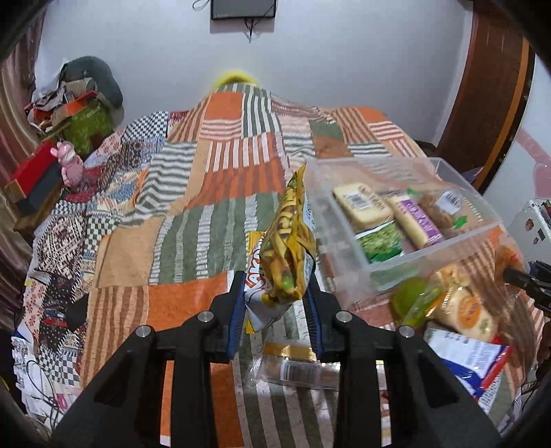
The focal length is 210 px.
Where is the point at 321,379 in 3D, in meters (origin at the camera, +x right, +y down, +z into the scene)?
(0.035, 0.121, 0.129)

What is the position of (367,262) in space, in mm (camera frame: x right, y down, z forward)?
(66, 29, 143)

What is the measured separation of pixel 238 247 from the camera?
0.781 feet

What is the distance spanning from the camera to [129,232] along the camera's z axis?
11.15 inches

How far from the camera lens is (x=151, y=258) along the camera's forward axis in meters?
0.248

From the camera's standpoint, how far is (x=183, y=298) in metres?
0.213

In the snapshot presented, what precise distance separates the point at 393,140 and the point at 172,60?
1407 millimetres

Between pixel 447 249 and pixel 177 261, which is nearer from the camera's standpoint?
pixel 447 249

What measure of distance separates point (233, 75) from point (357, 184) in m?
1.377

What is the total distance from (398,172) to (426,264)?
16.4 cm

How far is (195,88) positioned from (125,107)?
57.5 centimetres

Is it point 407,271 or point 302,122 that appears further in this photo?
point 302,122

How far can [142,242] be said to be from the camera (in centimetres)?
26.7

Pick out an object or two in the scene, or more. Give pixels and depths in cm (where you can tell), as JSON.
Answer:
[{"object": "clear plastic bin", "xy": [430, 255]}, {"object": "yellow snack packet", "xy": [291, 238], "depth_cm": 8.8}, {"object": "clear-wrapped biscuit pack", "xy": [296, 372]}, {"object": "red box", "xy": [38, 172]}, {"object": "green-ended packet", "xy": [413, 300], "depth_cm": 15.0}, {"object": "white-orange packet", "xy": [262, 300], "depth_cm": 9.2}]

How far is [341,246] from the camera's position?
18.5 cm

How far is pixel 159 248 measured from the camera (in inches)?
10.10

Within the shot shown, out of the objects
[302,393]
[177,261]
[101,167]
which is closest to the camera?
[302,393]

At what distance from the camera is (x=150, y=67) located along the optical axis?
3.135ft
